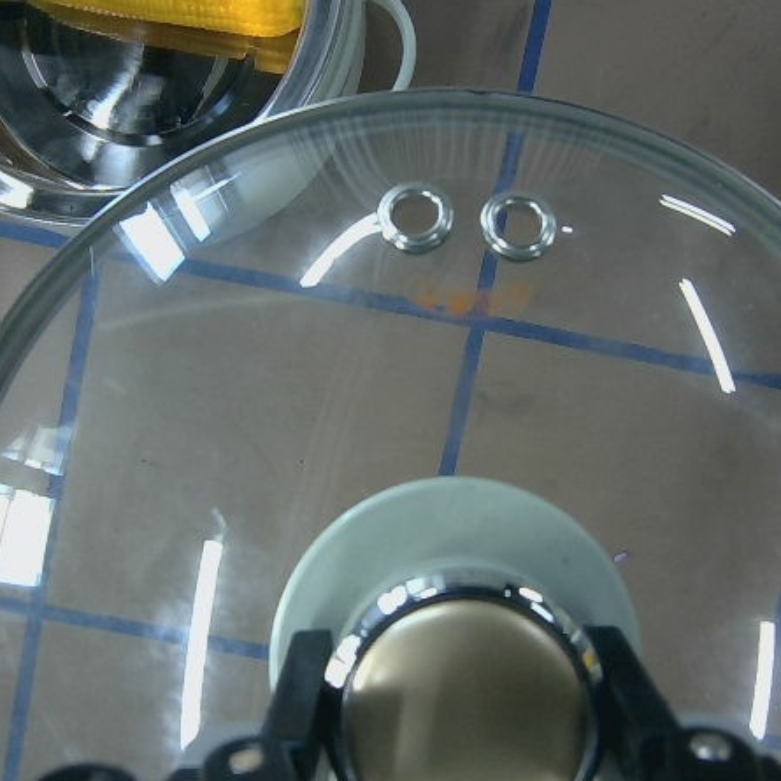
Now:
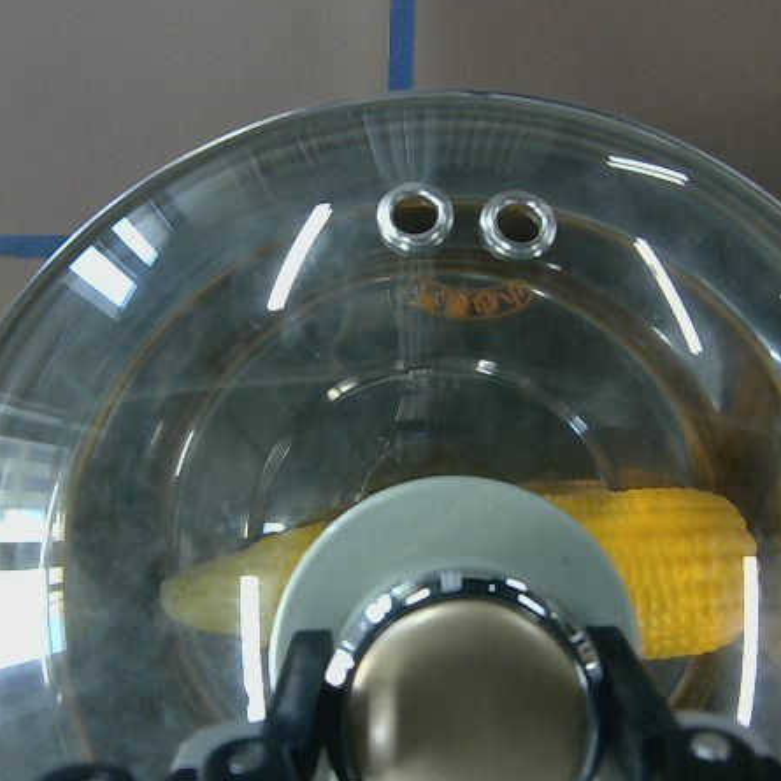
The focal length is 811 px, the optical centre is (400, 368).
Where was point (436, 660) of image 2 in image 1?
moved
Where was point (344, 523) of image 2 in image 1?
moved
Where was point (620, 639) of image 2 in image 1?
on the gripper
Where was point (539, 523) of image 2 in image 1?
moved
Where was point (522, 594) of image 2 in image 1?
moved
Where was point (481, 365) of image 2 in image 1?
out of view
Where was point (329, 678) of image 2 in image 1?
moved
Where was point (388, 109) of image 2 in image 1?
moved
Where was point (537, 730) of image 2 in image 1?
moved
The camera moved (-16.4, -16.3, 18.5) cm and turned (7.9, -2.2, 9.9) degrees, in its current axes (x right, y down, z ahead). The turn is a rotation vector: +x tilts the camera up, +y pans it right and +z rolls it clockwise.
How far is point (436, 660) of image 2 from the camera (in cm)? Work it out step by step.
Match in image 1: it moved, so can't triangulate
Depth ≈ 13.8 cm
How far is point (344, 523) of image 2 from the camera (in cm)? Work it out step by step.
Match in image 1: it moved, so can't triangulate
Depth ≈ 16.8 cm
